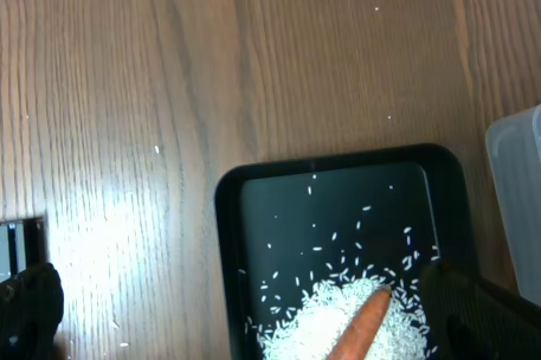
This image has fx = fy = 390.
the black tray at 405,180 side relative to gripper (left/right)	right
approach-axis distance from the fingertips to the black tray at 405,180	8.1 in
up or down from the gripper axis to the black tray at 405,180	down
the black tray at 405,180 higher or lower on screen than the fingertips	higher
